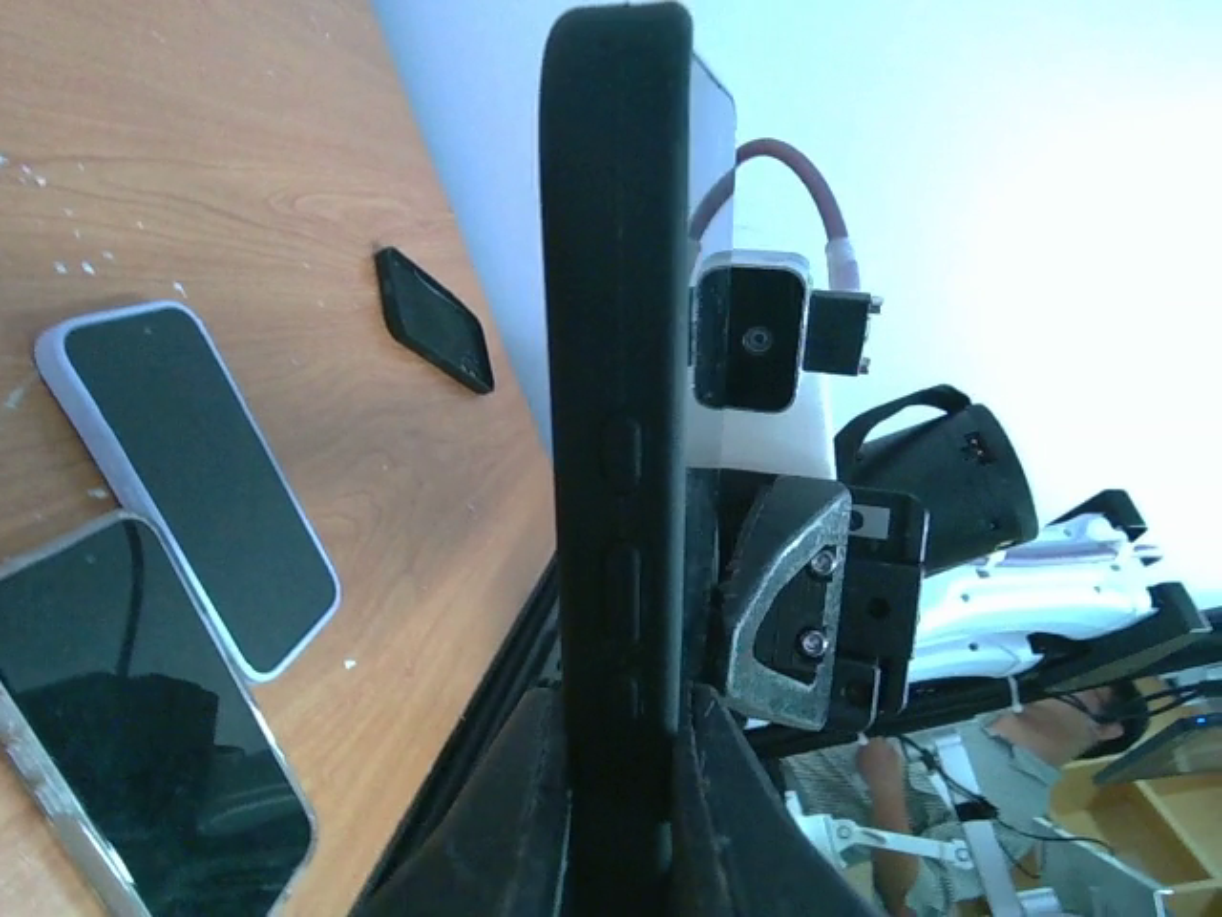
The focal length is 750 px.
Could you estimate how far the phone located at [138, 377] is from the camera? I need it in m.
0.275 m
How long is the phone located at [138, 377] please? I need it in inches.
5.9 in
